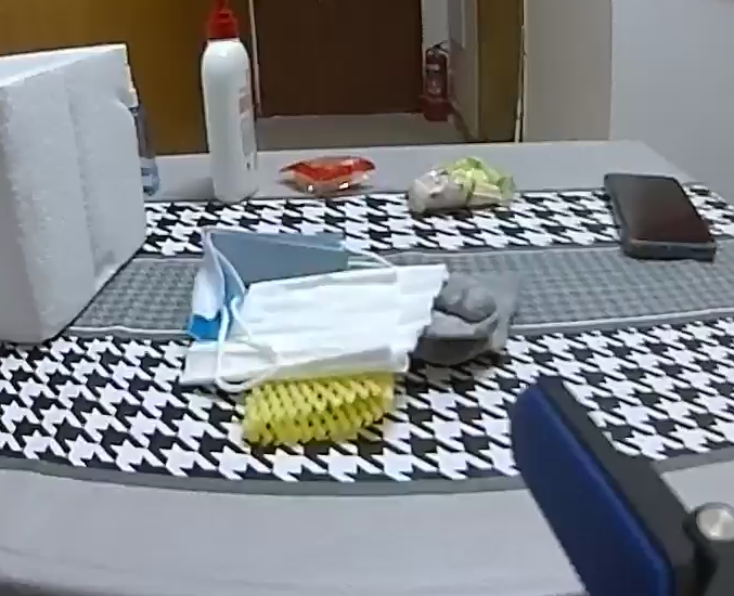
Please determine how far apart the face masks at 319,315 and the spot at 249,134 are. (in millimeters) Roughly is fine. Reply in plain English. I get 293 mm.
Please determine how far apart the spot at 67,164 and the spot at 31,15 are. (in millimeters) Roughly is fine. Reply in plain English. I get 1377 mm.
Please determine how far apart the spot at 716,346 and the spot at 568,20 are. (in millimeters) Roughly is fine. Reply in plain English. I get 1547 mm.
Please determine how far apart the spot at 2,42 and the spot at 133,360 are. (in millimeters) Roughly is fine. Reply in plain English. I get 1506 mm.
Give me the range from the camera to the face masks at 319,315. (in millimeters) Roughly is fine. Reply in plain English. The camera is 346 mm from the face masks at 319,315.
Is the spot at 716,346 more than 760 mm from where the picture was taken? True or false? false
